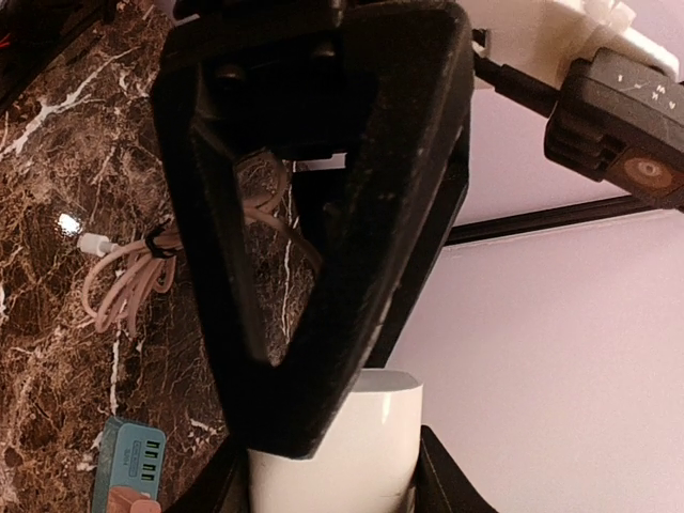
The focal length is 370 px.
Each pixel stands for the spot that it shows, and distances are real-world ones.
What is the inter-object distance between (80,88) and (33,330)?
229 millimetres

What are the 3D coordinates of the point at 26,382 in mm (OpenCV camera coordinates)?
(-240, 98, 206)

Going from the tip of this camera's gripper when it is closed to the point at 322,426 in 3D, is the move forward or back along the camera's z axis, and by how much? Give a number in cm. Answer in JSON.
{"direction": "back", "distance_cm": 2.9}

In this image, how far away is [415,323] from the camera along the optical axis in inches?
29.18

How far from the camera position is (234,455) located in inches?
2.93

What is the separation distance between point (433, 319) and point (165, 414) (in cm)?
55.6

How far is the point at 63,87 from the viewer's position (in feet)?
0.840

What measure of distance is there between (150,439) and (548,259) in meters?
0.722

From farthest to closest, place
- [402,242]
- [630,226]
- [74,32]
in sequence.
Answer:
[630,226] → [74,32] → [402,242]

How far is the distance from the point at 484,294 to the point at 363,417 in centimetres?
68.8

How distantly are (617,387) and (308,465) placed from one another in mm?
653

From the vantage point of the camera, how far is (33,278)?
228 mm

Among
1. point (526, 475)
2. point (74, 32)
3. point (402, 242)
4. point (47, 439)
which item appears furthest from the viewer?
point (526, 475)

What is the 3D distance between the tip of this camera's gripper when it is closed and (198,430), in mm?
312

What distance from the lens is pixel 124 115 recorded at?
31.7 cm

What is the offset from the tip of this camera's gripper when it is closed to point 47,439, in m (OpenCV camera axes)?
(-0.230, 0.095, 0.115)

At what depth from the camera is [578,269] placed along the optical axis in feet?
1.971

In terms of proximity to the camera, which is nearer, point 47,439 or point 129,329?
point 47,439

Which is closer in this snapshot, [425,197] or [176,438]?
[425,197]

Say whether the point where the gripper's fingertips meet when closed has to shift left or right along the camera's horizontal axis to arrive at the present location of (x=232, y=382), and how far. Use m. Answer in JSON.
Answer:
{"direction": "left", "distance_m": 0.021}

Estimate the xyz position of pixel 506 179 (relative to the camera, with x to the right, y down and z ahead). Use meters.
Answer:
(0.327, -0.147, 0.624)

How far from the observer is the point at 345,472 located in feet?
0.231

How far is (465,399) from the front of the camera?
0.609 meters

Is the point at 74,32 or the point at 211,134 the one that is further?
the point at 74,32

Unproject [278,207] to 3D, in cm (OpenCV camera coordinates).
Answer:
(-7.6, -7.1, 51.9)

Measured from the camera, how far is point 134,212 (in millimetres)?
321

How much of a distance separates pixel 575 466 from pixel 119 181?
749 millimetres
